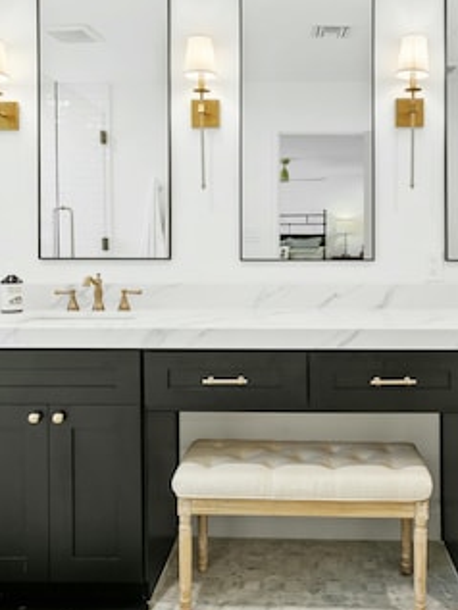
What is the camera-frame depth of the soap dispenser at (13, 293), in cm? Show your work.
Edge pixels: (11, 274), (12, 313)
Actual size across the view ≈ 14.9 cm
Apparent size = √((12 - 11)² + (313 - 274)²) = 39 px
Focal length ≈ 700 px
Depth = focal length · actual size / apparent size = 700 · 14.9 / 39 = 267.4 cm
